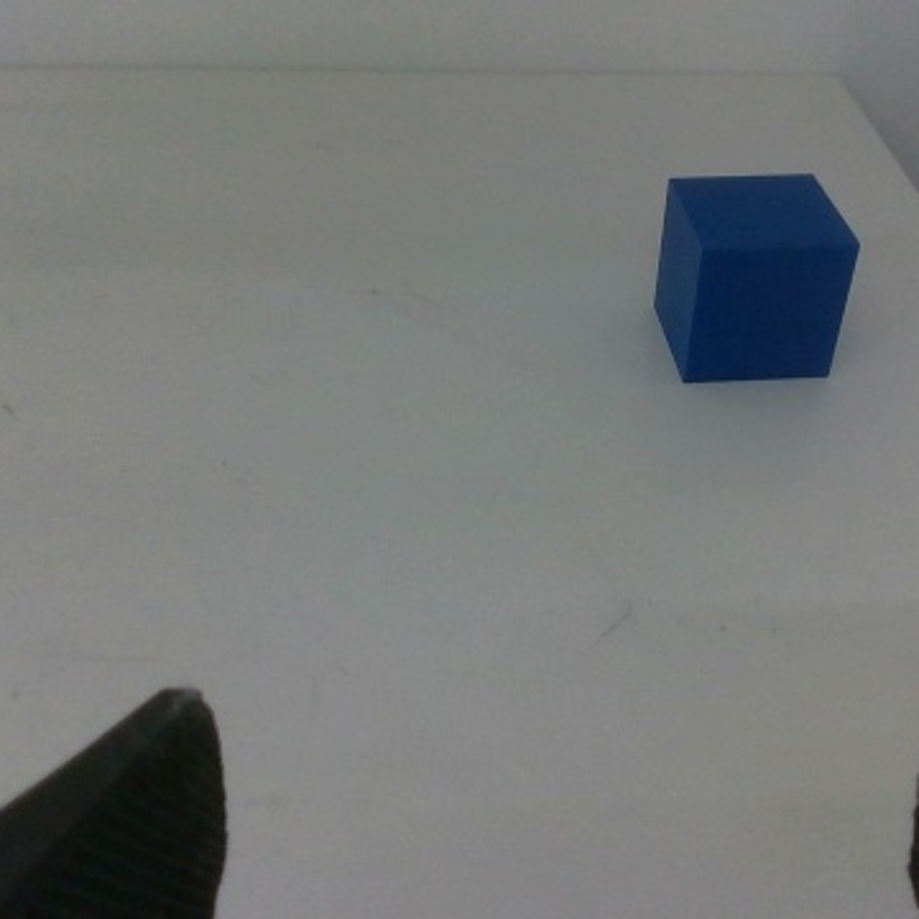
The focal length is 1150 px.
Is the gripper's aim off the blue cube at [756, 264] by no more than 3.5 centimeters? (Y/N) N
From this vantage point, how far off is the blue cube at [756, 264]? Report lengths in cm. 35.5 centimeters
